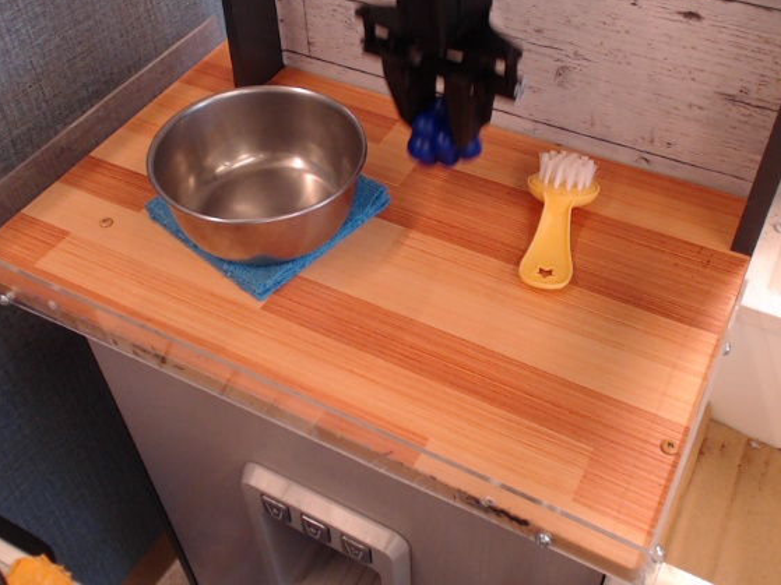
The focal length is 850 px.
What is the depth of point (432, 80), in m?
0.49
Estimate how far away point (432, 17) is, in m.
0.42
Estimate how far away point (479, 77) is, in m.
0.44
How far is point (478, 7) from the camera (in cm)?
44.2
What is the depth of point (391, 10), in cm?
45.9
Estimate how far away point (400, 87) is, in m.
0.47
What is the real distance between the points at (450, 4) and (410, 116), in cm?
8.2
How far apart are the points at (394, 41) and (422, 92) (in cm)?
3.8
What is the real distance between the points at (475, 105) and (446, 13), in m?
0.05
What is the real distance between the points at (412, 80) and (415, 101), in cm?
1.2
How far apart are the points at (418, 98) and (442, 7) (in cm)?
7.7
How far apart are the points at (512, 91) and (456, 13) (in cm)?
4.8
